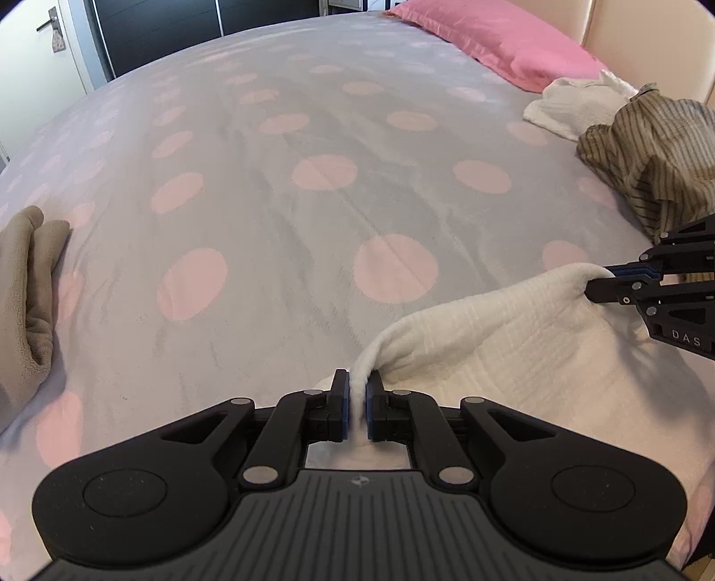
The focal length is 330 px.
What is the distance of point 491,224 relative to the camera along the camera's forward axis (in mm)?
308

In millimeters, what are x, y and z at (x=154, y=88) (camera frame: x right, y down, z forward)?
(-525, -537, 605)

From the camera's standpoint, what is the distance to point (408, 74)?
55.3 cm

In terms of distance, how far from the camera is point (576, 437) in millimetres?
64

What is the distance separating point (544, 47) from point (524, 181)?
61.1cm

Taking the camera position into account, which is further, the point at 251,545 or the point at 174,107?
the point at 174,107

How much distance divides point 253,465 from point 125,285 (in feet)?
0.933

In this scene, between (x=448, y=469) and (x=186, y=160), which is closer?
(x=448, y=469)

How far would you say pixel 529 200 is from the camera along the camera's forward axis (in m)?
0.333

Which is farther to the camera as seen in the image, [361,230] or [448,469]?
[361,230]

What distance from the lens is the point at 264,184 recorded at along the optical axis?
0.337 m

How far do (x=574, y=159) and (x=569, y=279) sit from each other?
345mm

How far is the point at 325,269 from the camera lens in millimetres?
270

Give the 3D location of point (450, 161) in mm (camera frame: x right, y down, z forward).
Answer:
(108, -165, 369)

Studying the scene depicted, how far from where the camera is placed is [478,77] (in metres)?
0.578

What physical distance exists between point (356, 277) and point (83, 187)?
473mm

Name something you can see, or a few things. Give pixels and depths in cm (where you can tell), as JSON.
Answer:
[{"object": "white garment", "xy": [577, 107], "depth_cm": 40.3}, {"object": "pink pillow", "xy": [501, 45], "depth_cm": 60.7}, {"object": "crumpled striped garment", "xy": [648, 166]}, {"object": "white textured cloth", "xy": [514, 349]}]

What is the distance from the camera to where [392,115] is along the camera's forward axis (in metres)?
0.434
